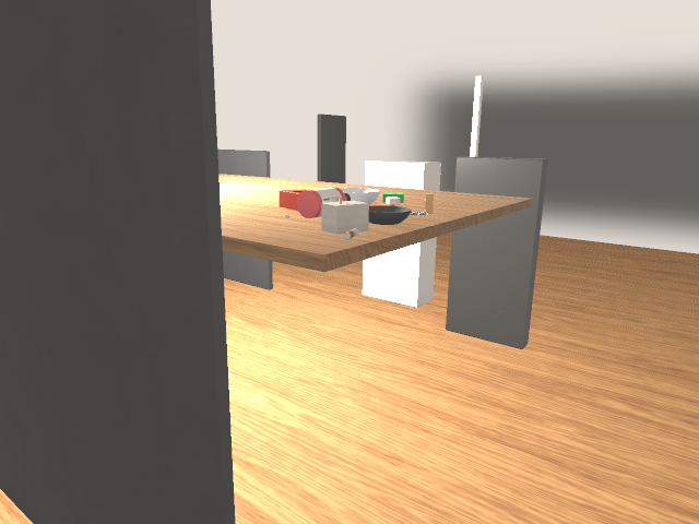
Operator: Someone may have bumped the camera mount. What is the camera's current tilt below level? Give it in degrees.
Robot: 14
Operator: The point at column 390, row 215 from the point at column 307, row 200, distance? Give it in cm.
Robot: 22
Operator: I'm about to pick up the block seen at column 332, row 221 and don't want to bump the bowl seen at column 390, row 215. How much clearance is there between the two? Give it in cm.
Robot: 4
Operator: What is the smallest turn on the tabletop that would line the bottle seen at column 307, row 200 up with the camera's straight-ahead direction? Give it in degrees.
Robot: 34
